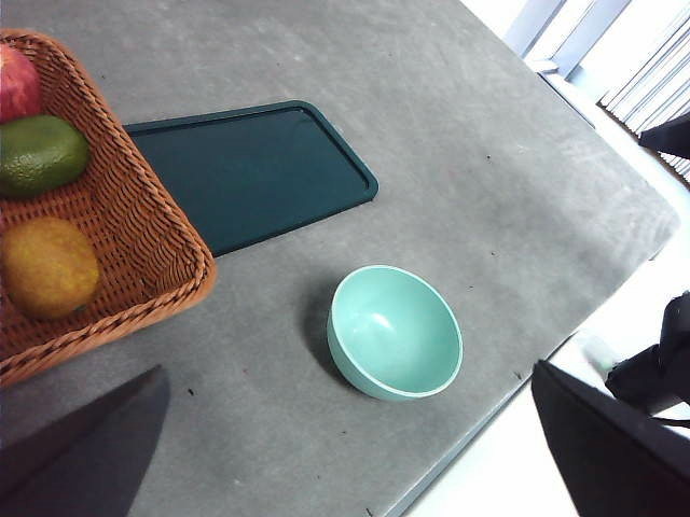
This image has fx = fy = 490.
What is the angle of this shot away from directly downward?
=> Around 43°
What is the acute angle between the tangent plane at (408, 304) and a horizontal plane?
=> Around 59°
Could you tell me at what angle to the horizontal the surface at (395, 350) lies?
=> Around 23°
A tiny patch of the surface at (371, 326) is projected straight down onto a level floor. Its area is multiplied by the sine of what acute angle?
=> Around 73°
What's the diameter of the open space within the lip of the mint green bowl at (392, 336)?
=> Around 0.11 metres
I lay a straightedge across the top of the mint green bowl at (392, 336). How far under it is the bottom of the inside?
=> Around 0.05 metres
